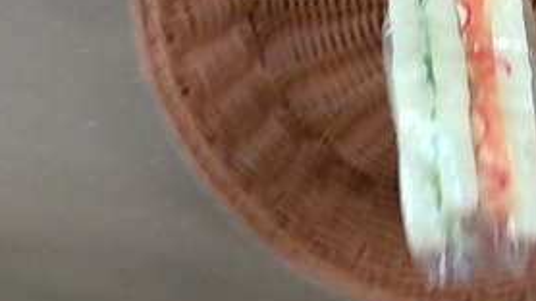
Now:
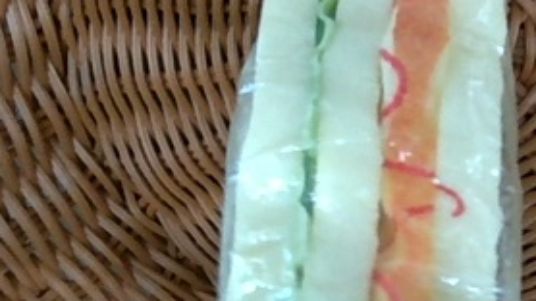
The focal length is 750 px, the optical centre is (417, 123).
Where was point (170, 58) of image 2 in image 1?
[329, 41]
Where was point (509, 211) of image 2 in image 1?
out of view
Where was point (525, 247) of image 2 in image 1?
out of view
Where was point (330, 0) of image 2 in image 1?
out of view
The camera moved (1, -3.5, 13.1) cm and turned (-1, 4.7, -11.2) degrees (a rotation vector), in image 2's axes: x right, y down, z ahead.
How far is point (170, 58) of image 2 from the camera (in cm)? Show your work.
Same point in image 1: (329, 41)
Lens distortion: small
With the camera's turn undone = (329, 41) rotated by (1, -4.7, 11.2) degrees = (285, 5)
Disparity in x = 285 - 170 = 115 px
Pixels from centre = 285 - 417 = -132 px
Depth = (focal length * move right - pixels from centre * move ahead) / disparity = (750 * 1 - (-132) * 13.1) / 115 = (750 - (-1729.2)) / 115 = 2479.2 / 115 = 21.6 cm
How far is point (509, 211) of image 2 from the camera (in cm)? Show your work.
Same point in image 1: out of view, so can't triangulate
Depth by eye: about 14.8 cm
